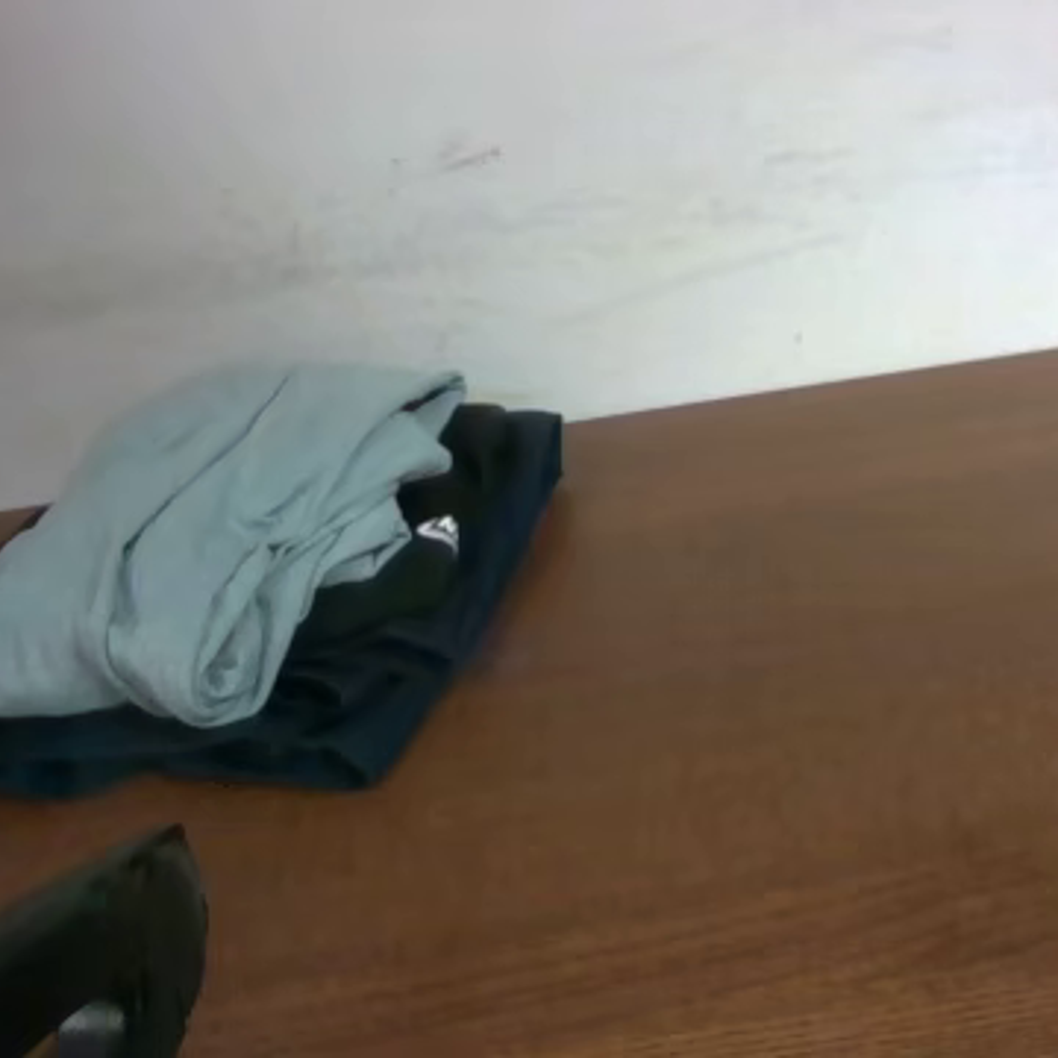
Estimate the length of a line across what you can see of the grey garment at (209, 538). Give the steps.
Real size ~ 21.2 cm
Edges: (53, 713), (362, 368)
Size in pixels = sqrt((362 - 53)**2 + (713 - 368)**2) = 463 px
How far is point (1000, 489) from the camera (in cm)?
48.7
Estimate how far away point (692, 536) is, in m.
0.48
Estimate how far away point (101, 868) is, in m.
0.08
